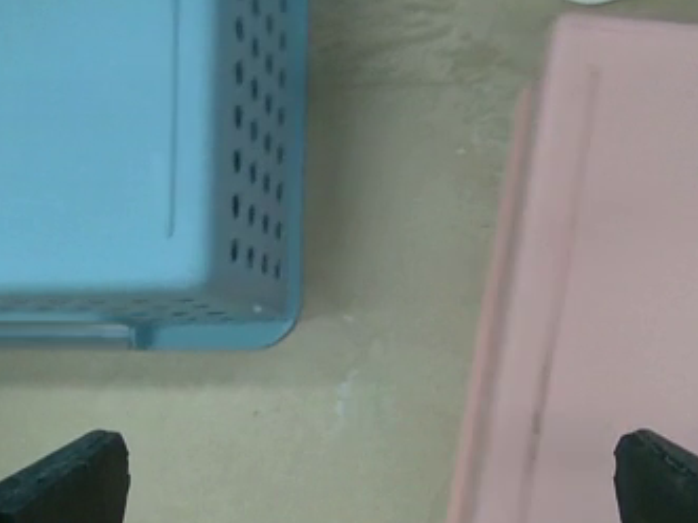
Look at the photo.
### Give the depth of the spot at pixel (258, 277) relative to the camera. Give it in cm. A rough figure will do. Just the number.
29

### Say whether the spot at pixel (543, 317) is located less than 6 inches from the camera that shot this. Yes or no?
no

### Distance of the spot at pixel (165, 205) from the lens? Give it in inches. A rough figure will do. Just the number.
10

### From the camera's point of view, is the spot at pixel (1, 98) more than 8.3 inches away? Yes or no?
yes

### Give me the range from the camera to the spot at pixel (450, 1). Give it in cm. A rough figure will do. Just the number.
34

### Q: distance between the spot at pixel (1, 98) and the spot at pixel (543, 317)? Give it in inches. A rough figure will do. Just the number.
7

